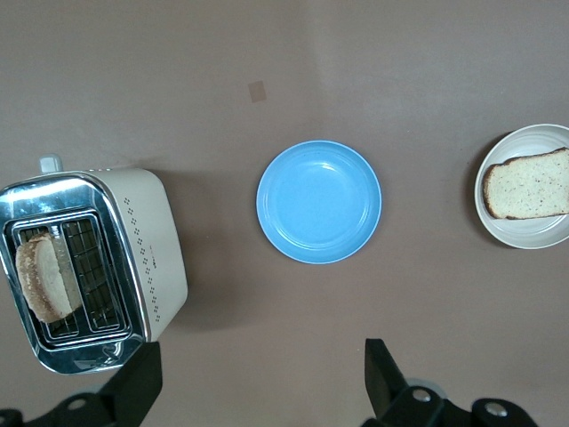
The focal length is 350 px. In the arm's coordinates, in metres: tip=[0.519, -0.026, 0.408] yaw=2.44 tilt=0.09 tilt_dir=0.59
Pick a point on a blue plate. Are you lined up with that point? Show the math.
Blue plate: at (318, 193)
Going straight down, the gripper lands at: (287, 210)
Error right in the picture: about 0.051 m
Error up in the picture: about 0.028 m
Picture right, in the arm's axes = (cos(yaw), sin(yaw)) = (cos(2.44), sin(2.44)) = (-0.764, 0.645)
Picture up, in the arm's axes = (-sin(yaw), cos(yaw)) = (-0.645, -0.764)
Move = error right * picture right + error up * picture up = 0.051 * (-0.764, 0.645) + 0.028 * (-0.645, -0.764) = (-0.057, 0.012) m
Target = tip + move = (0.519, -0.026) + (-0.057, 0.012) = (0.462, -0.014) m
Length of the move = sqrt((-0.057)^2 + 0.012^2) = 0.058 m
Lined up (within 0.02 m)? 0.058 >= 0.02, so no
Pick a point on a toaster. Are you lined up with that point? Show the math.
Toaster: at (108, 218)
Going straight down, the gripper lands at: (287, 210)
Error right in the picture: about -0.204 m
Error up in the picture: about 0.021 m (measured parallel to the ground, though from here the point appears below the landing spot)
Picture right, in the arm's axes = (cos(yaw), sin(yaw)) = (cos(2.44), sin(2.44)) = (-0.764, 0.645)
Picture up, in the arm's axes = (-sin(yaw), cos(yaw)) = (-0.645, -0.764)
Move = error right * picture right + error up * picture up = -0.204 * (-0.764, 0.645) + 0.021 * (-0.645, -0.764) = (0.142, -0.148) m
Target = tip + move = (0.519, -0.026) + (0.142, -0.148) = (0.661, -0.174) m
Length of the move = sqrt(0.142^2 + (-0.148)^2) = 0.205 m
Lined up (within 0.02 m)? 0.205 >= 0.02, so no
